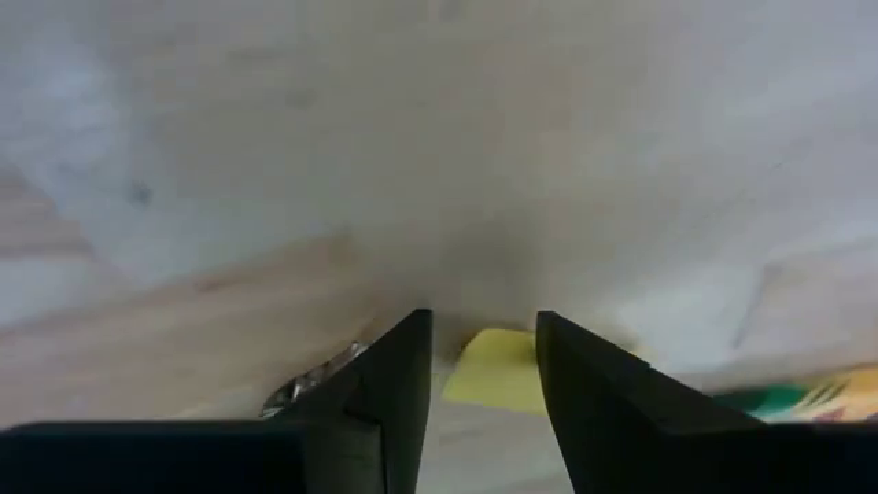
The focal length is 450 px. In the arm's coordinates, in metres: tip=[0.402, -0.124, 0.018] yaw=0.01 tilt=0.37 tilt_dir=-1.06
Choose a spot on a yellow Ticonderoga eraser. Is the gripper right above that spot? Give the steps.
Yellow Ticonderoga eraser: at (495, 351)
Where the gripper would land: (476, 305)
Gap right in the picture: about 0.006 m
Gap up in the picture: about -0.015 m
Picture right, in the arm's axes = (cos(yaw), sin(yaw)) = (cos(0.01), sin(0.01)) = (1.000, 0.010)
Picture up, in the arm's axes = (-sin(yaw), cos(yaw)) = (-0.010, 1.000)
Move = gap right * picture right + gap up * picture up = 0.006 * (1.000, 0.010) + (-0.015) * (-0.010, 1.000) = (0.006, -0.015) m
Goal = tip + move = (0.402, -0.124) + (0.006, -0.015) = (0.408, -0.139) m
Distance to move = sqrt(0.006^2 + (-0.015)^2) = 0.016 m
Lined up (within 0.02 m)? 0.016 < 0.02, so yes
